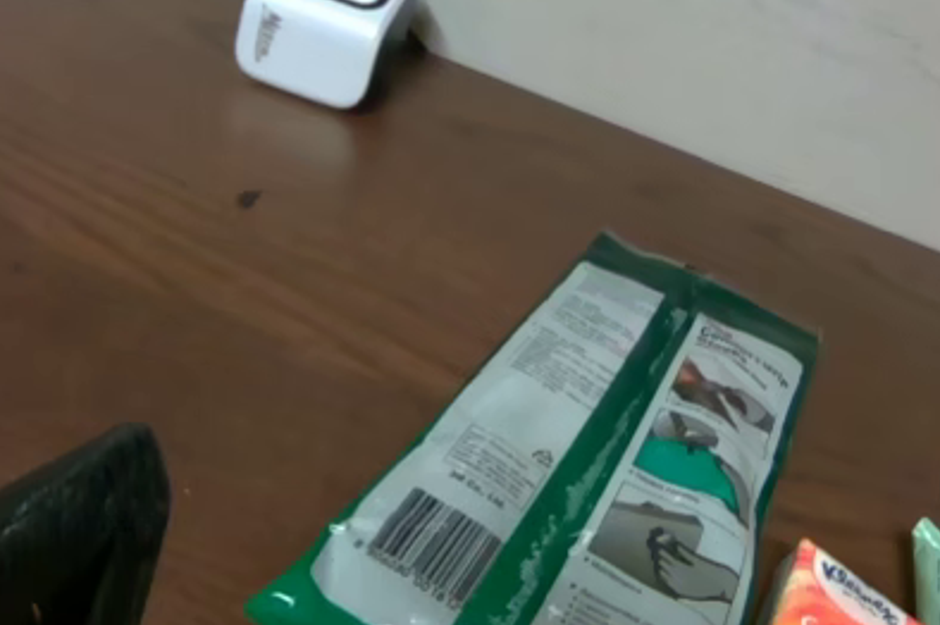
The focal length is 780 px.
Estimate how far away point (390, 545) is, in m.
0.250
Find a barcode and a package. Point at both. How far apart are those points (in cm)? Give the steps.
Barcode: pixel (435, 545), depth ≈ 25.3 cm
Package: pixel (561, 514), depth ≈ 27.8 cm
Offset across the image ≈ 4.2 cm
Depth offset = 27.8 - 25.3 = 2.5 cm
Straight-line distance = √(offset across the image² + depth offset²) = √(4.2² + 2.5²) = 4.9 cm
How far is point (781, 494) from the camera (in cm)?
34.2
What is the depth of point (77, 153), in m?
0.386
